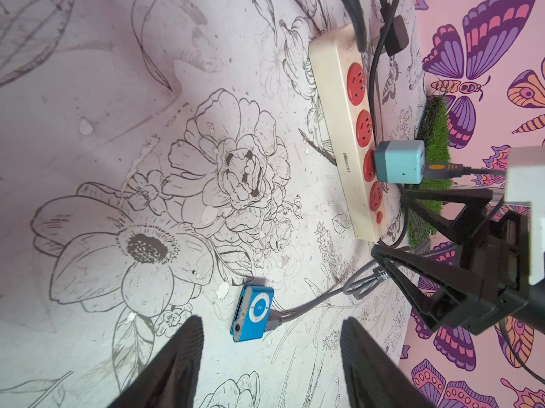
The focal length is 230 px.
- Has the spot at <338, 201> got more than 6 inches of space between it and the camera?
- yes
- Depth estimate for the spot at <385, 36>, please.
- 10.8 inches.
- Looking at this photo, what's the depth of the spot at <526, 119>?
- Maybe 20.1 inches.
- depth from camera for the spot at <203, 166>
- 6.0 inches.
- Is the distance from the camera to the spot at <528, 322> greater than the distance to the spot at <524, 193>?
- yes
